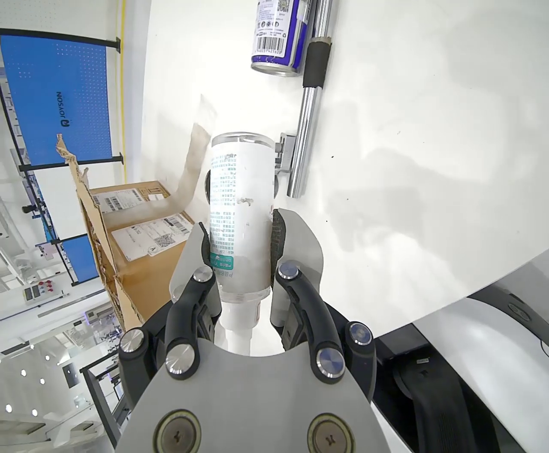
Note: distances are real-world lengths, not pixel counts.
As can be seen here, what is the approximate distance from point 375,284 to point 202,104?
0.328 m

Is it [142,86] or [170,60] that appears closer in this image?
[170,60]

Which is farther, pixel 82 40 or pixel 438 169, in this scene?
pixel 82 40

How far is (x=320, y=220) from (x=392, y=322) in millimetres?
118

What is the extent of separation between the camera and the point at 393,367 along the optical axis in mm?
601

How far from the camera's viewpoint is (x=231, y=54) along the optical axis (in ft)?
0.786

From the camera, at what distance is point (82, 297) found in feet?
13.271

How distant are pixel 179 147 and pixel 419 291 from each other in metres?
0.420

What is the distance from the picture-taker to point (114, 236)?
1.087ft

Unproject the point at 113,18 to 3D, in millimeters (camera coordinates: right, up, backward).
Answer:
(-1505, 2059, -1907)

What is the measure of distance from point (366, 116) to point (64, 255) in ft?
15.886

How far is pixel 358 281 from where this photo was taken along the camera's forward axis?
199 mm

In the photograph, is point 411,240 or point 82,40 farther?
point 82,40

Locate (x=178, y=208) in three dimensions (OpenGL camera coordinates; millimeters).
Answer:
(-170, 22, -419)

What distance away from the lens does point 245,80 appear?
0.236 m

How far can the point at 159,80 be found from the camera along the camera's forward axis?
0.379 metres

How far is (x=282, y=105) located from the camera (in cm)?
21.1
